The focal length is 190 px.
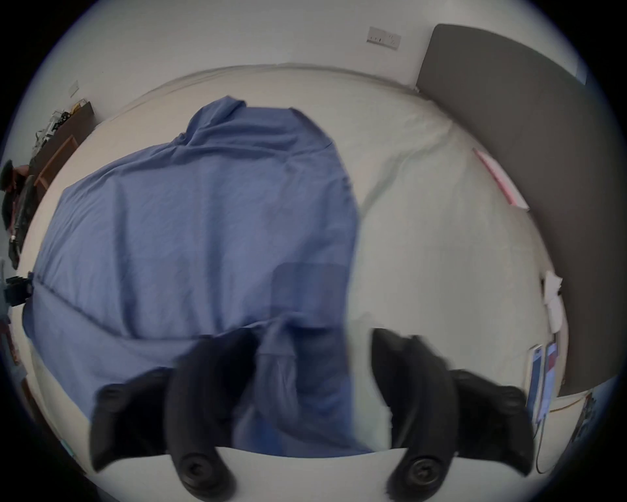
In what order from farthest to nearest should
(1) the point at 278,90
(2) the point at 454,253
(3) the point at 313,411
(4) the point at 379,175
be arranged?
(1) the point at 278,90 > (4) the point at 379,175 > (2) the point at 454,253 > (3) the point at 313,411

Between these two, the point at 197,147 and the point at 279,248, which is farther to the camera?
the point at 197,147

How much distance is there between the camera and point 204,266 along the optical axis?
0.14 meters

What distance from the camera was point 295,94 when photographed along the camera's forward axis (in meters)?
0.32

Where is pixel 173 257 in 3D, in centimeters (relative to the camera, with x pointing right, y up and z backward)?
(-12.0, -0.5, -12.9)

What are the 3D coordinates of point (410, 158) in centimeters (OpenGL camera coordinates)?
(14.9, 14.3, -23.5)

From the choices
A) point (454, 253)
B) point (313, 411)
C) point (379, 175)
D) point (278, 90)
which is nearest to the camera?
point (313, 411)

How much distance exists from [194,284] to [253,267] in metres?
0.08

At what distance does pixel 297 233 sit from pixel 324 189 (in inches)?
2.36

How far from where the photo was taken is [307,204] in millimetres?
167

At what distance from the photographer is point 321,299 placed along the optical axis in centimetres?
17.2

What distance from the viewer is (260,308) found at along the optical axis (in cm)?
16.0

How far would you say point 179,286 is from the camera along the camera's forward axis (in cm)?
16.1

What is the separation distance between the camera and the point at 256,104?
0.931 ft

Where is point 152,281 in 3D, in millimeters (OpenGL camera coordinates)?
(-137, -26, -117)

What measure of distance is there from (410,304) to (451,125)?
67.3 centimetres

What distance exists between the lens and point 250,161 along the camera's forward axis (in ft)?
0.62

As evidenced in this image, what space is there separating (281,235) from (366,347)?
10.8 cm

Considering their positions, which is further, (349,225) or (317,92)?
(317,92)

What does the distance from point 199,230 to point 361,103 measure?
1.448 feet

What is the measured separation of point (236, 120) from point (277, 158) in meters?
0.09

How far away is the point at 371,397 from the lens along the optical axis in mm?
99
